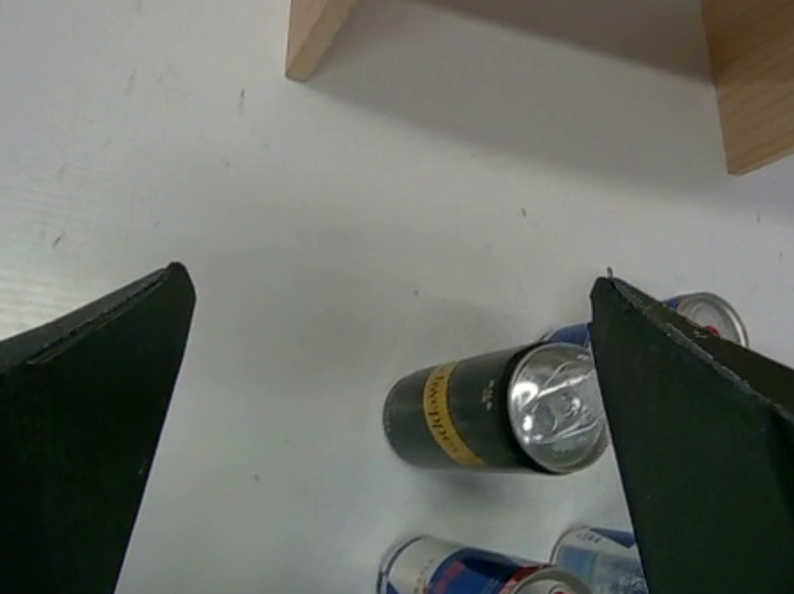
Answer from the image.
Taken left-right from the claw, the can seen at (441,585) is located 18 mm to the right.
